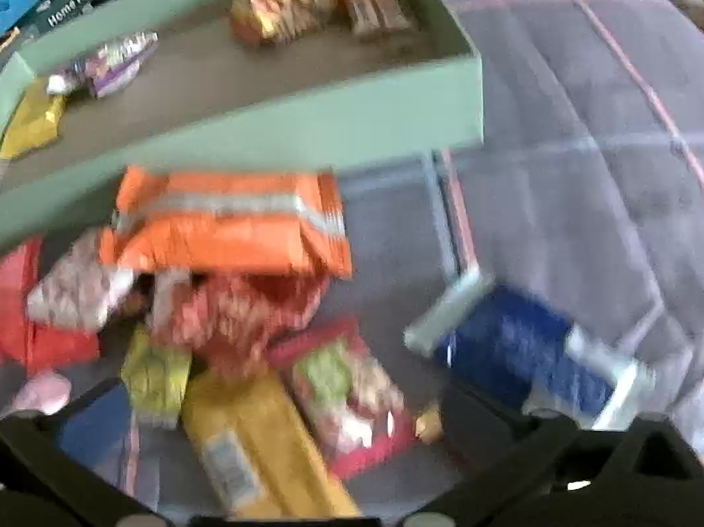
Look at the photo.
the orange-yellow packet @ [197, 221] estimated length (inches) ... 4.4
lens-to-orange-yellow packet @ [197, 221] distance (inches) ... 8.5
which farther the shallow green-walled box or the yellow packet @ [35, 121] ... yellow packet
